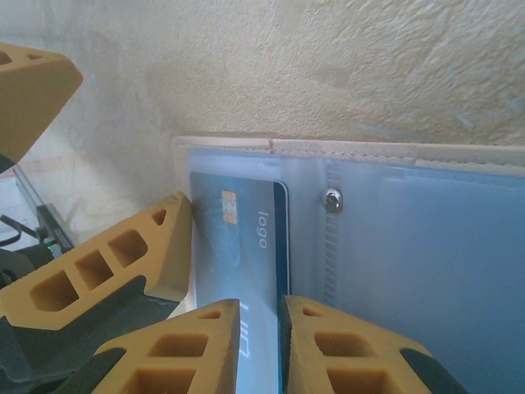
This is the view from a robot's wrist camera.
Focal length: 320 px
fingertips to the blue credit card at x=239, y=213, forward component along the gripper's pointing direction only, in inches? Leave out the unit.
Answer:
1.3
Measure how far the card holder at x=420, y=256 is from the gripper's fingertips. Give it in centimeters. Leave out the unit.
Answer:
4.6
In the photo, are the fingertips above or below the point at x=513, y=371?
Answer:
above
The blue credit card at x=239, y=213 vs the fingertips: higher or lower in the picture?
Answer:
higher
